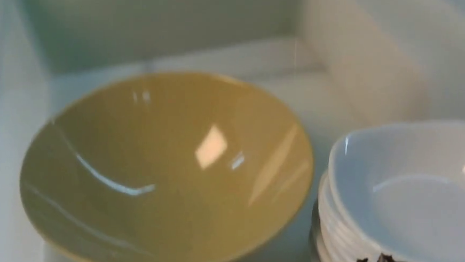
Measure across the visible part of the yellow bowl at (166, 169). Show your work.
Real size ≈ 21.0 cm
Opposite edges: (20, 179), (312, 173)
Apparent size = √((312 − 20)² + (179 − 173)²) = 292 px
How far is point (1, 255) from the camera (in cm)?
31.4
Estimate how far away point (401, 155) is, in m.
0.347
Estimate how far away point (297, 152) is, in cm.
37.1
